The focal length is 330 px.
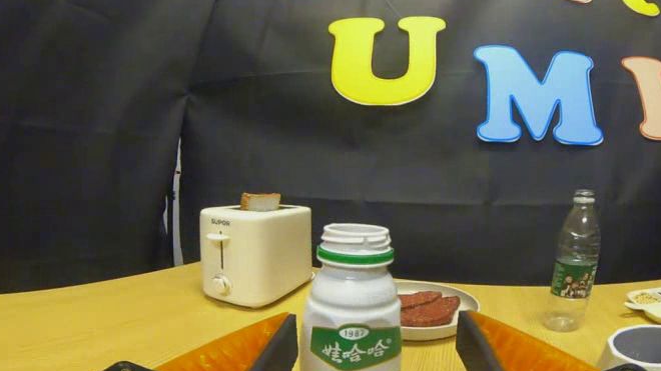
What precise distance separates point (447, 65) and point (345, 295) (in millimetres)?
822

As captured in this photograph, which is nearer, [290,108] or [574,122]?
[574,122]

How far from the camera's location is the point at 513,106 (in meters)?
0.712

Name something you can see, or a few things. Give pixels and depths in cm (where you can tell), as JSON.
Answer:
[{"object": "worktop", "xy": [76, 331]}, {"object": "clear water bottle", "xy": [575, 276]}, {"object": "cup", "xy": [657, 351]}, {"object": "toaster", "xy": [255, 253], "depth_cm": 43.2}]

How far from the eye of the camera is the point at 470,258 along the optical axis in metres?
0.721

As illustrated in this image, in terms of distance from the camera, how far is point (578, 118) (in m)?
0.657

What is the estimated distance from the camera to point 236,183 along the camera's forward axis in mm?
912

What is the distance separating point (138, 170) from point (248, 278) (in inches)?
22.79

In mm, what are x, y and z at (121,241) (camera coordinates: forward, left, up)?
(726, 557, -162)

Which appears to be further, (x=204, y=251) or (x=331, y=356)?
(x=204, y=251)

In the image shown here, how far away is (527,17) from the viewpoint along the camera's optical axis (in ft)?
2.334

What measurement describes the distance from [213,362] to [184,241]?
932 millimetres

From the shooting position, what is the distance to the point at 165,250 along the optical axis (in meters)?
0.861

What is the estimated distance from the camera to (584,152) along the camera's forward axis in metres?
0.648

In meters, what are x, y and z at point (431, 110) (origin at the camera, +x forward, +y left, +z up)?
(0.779, -0.248, 0.219)

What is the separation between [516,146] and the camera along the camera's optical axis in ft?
2.322

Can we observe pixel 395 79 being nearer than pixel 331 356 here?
No

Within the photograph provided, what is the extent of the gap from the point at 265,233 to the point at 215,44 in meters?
0.862
